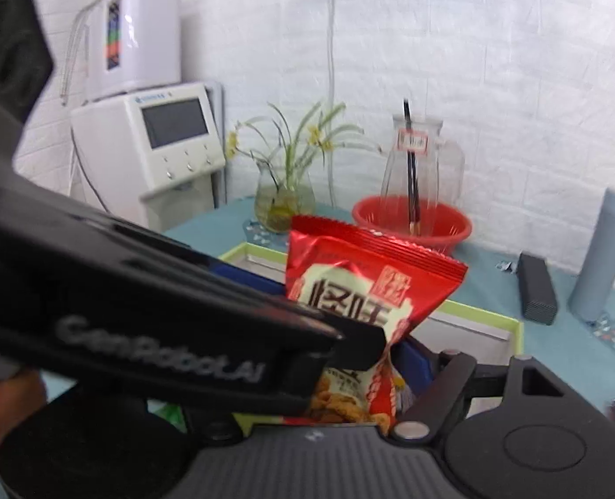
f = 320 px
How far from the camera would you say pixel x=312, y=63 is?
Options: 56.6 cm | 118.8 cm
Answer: 56.6 cm
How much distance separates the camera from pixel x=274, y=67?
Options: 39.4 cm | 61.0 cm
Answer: 61.0 cm
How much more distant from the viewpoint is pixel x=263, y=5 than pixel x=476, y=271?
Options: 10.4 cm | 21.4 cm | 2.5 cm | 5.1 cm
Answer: 10.4 cm
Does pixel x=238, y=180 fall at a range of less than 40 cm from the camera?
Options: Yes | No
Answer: No
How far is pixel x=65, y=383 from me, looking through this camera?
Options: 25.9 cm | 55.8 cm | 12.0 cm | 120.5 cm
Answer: 25.9 cm
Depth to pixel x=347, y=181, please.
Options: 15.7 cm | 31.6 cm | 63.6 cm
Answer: 63.6 cm
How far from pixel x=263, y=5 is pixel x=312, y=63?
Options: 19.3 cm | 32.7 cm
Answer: 19.3 cm
